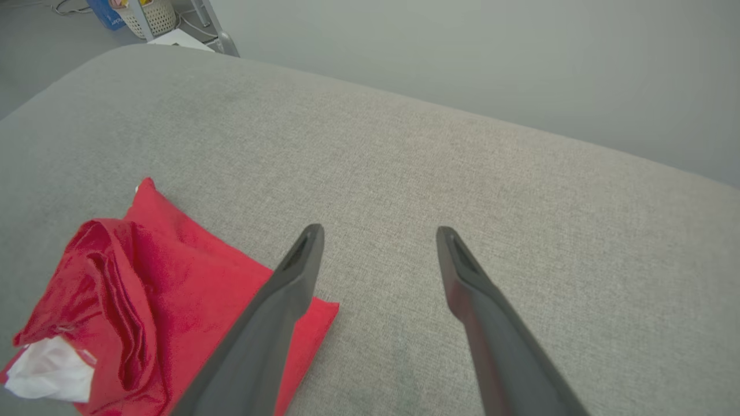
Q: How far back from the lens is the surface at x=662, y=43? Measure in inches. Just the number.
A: 13.1
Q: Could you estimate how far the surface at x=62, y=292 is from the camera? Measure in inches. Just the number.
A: 7.7
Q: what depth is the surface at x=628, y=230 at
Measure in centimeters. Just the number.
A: 24.8
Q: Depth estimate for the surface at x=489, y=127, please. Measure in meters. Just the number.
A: 0.336
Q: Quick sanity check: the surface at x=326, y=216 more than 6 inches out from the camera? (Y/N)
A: Y
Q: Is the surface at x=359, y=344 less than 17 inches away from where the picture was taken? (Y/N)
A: Y
